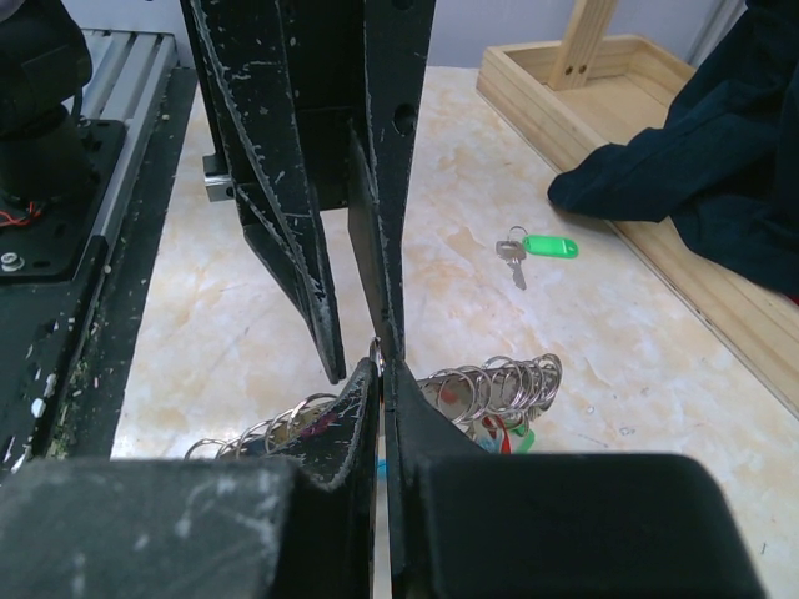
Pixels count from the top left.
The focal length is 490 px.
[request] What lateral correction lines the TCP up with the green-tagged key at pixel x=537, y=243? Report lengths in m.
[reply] Right 0.122 meters
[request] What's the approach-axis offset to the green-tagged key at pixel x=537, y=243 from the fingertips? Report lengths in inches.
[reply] 8.9 inches
